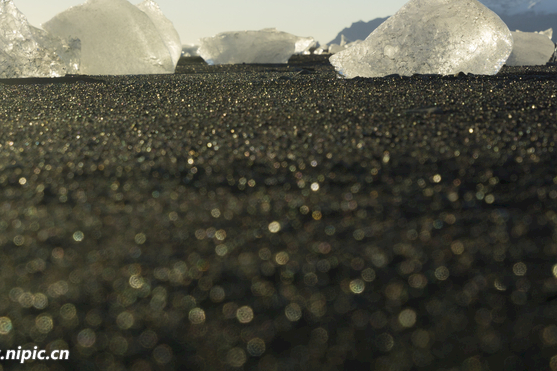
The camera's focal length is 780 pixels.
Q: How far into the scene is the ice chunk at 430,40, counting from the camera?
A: About 303.8 cm from the camera.
